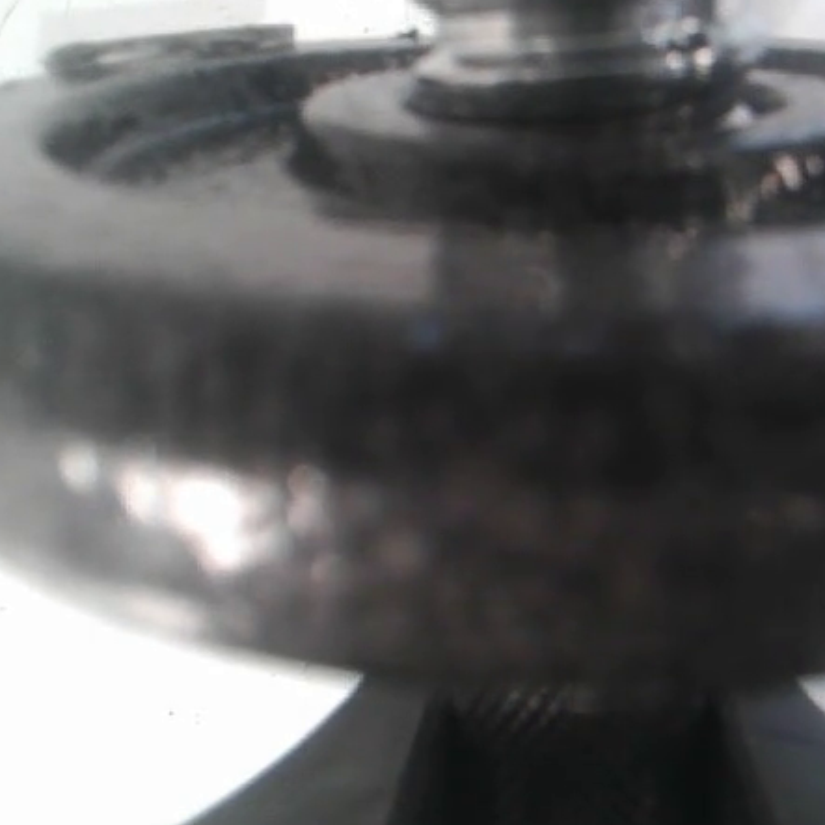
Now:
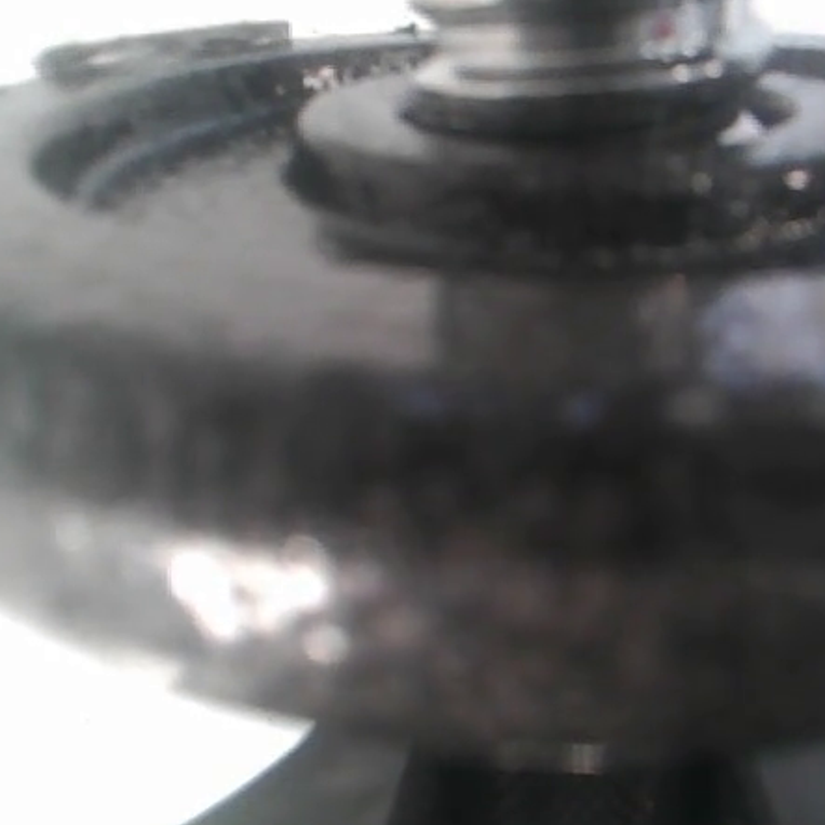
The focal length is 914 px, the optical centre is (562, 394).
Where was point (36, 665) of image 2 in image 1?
[126, 648]
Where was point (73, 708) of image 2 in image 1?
[157, 695]
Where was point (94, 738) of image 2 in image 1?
[174, 727]
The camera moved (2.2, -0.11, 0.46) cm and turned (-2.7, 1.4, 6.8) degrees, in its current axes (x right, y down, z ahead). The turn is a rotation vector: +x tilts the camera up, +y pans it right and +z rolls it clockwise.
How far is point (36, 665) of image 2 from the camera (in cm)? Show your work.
In image 1: (126, 648)
Lens distortion: small
With the camera's turn undone = (126, 648) rotated by (2.7, -1.4, -6.8) degrees = (135, 656)
Disparity in x = 135 − 36 = 99 px
Pixels from centre = 135 − 562 = -427 px
Depth = (focal length × move right − pixels from centre × move ahead) ÷ disparity = (914 × 2.2 − (-427) × 0.46) ÷ 99 = (2010.8 − (-196.42)) ÷ 99 = 2207.22 ÷ 99 = 22.3 cm
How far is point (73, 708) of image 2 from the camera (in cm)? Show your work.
In image 1: (157, 695)
Lens distortion: small
With the camera's turn undone = (157, 695) rotated by (2.7, -1.4, -6.8) degrees = (173, 698)
Disparity in x = 173 − 73 = 100 px
Pixels from centre = 173 − 562 = -389 px
Depth = (focal length × move right − pixels from centre × move ahead) ÷ disparity = (914 × 2.2 − (-389) × 0.46) ÷ 100 = (2010.8 − (-178.94)) ÷ 100 = 2189.74 ÷ 100 = 21.9 cm
